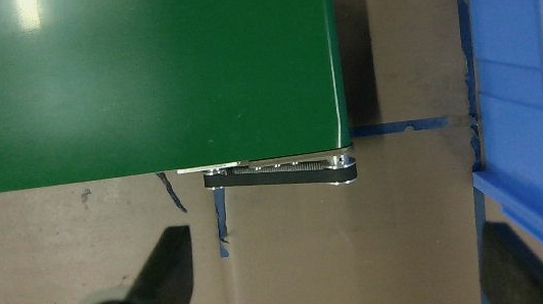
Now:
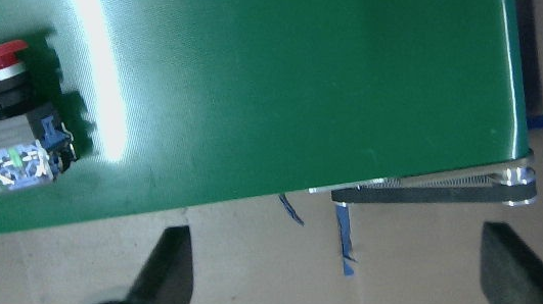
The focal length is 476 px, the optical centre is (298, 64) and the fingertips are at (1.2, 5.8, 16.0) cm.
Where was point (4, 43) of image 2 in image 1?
out of view
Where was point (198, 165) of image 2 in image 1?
[100, 148]
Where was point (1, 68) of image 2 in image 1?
out of view
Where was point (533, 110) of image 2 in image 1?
[372, 120]
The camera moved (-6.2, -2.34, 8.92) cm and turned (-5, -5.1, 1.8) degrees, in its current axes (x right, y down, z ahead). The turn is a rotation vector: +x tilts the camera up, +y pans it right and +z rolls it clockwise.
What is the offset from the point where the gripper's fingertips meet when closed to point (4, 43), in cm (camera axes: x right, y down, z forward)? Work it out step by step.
Same point in image 1: out of view, so can't triangulate
Depth by eye: about 26.6 cm
Right of the camera = (x - centre x) * depth / focal length = (4 - 298) * 26.6 / 476 = -16.4 cm
Down from the camera = (y - centre y) * depth / focal length = (43 - 64) * 26.6 / 476 = -1.2 cm
Offset = (right, down, depth) - fingertips = (-16.4, -1.2, 26.6) - (1.2, 5.8, 16.0) = (-17.6, -7.0, 10.6) cm
If I closed now, would that point be between the fingertips? no
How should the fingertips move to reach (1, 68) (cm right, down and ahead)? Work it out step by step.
Same point in image 1: out of view, so can't triangulate
Depth by eye: about 25.7 cm
Right of the camera = (x - centre x) * depth / focal length = (1 - 298) * 25.7 / 476 = -16.0 cm
Down from the camera = (y - centre y) * depth / focal length = (68 - 64) * 25.7 / 476 = 0.2 cm
Offset = (right, down, depth) - fingertips = (-16.0, 0.2, 25.7) - (1.2, 5.8, 16.0) = (-17.2, -5.6, 9.7) cm
If I closed now, would that point be between the fingertips? no
